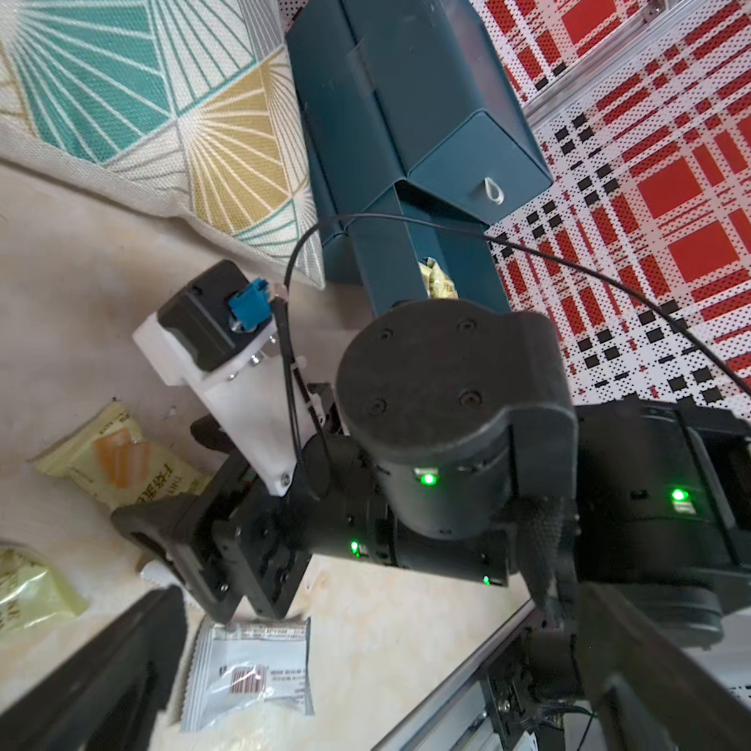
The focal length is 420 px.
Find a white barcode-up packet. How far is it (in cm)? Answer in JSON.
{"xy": [251, 658], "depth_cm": 25.0}
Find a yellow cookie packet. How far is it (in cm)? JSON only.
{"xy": [117, 465], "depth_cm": 25.0}
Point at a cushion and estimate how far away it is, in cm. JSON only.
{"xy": [138, 97], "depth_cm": 22.2}
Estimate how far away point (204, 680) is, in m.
0.237
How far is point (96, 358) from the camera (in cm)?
26.5
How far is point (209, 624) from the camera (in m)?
0.251
